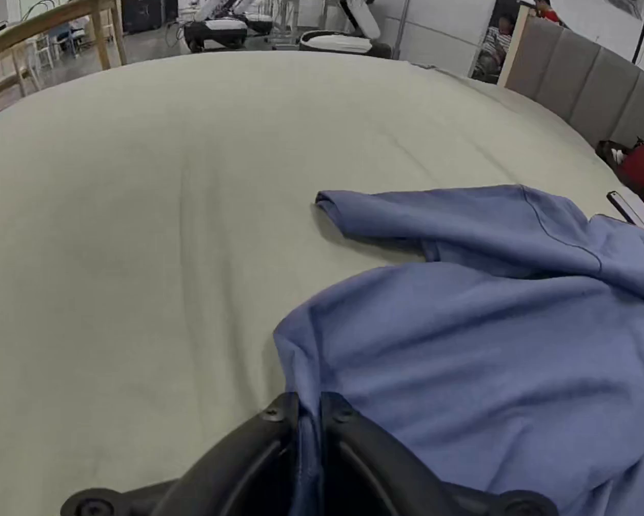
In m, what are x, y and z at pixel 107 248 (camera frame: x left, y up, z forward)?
(0.133, 0.007, 0.149)

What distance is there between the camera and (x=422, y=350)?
15.3cm

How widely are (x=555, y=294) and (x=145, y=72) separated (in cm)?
73.9

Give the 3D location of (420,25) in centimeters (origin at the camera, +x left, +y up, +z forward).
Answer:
(-101.0, 234.7, 224.0)

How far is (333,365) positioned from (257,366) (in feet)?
0.13

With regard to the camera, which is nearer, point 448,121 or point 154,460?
point 154,460

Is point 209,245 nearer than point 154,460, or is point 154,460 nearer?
point 154,460

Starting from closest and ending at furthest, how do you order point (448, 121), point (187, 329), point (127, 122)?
point (187, 329) < point (127, 122) < point (448, 121)

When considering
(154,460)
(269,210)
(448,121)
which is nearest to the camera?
(154,460)

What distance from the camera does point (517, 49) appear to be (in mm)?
767

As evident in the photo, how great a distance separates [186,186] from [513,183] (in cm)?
33.4

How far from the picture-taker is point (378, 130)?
1.006 feet

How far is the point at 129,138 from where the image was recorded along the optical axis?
0.24 metres

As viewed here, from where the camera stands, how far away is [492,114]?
502 mm

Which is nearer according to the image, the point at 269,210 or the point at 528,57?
the point at 269,210

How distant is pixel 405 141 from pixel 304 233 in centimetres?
19.0

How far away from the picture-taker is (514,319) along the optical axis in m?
0.17

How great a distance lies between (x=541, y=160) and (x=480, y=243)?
333 millimetres

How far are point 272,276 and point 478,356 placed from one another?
0.431ft

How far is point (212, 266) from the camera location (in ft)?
0.50

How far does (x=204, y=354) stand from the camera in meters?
0.12

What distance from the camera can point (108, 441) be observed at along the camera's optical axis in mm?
83

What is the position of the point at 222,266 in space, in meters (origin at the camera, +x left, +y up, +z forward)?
(0.054, -0.005, 0.152)
